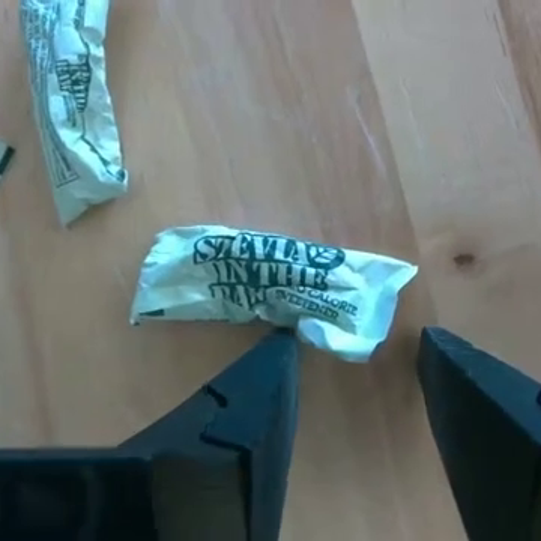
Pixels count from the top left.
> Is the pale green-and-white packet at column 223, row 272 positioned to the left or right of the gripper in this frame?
With respect to the fingers, the pale green-and-white packet at column 223, row 272 is located on the left.
